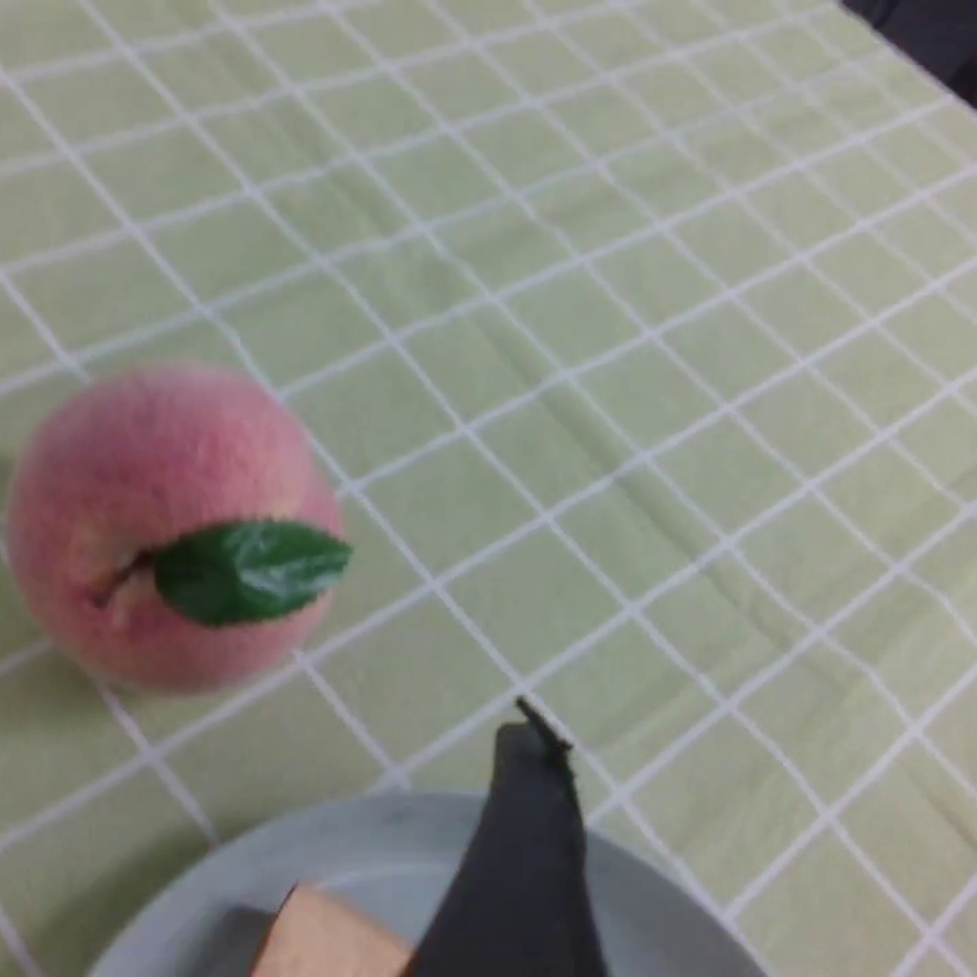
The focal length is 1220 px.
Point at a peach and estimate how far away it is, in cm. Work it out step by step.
Location: (170, 452)
Opposite edges: (24, 596), (313, 465)
Size in pixels = √((313 − 24)² + (596 − 465)²) = 317 px
Actual size ≈ 7.4 cm
Depth = focal length × actual size / size in pixels = 1220 × 7.4 / 317 = 28.5 cm
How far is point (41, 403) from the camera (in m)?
0.362
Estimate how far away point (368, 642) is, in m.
0.346
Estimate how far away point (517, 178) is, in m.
0.488
